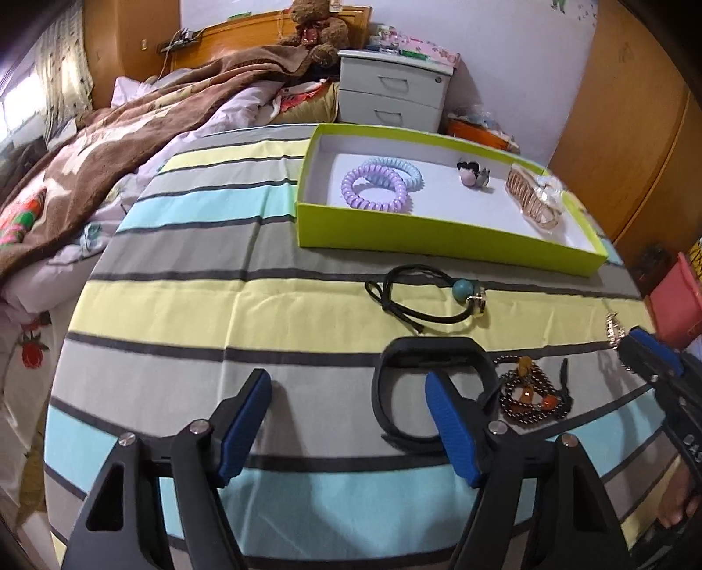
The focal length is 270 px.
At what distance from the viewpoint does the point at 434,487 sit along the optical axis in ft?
0.319

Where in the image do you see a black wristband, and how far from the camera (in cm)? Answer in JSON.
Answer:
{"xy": [436, 351], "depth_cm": 12.1}

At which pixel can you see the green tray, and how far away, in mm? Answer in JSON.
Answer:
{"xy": [439, 239], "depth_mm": 159}

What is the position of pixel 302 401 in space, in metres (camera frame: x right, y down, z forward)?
(-0.020, 0.046, 0.117)

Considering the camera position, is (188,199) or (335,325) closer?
(335,325)

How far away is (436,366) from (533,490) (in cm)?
9.5

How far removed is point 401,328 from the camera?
0.143 meters

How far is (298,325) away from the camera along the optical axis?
0.138 metres

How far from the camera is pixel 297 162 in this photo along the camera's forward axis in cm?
23.2

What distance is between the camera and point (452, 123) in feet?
3.011

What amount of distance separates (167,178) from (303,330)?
24.1 cm

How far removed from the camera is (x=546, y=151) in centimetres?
94.6

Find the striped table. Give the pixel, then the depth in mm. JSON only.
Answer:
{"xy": [198, 307], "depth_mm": 139}

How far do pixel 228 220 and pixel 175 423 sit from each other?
0.143m

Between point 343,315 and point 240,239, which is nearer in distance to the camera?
point 343,315

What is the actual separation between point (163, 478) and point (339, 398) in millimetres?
100

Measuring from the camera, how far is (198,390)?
0.114 meters

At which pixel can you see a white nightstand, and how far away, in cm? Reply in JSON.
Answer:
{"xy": [393, 94], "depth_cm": 73.1}

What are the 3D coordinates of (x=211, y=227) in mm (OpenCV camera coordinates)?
(-100, -55, 176)

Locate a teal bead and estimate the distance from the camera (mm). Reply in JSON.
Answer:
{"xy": [463, 291], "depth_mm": 149}

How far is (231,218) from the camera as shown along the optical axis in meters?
0.182

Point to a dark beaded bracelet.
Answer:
(531, 397)

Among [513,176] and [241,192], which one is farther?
[513,176]
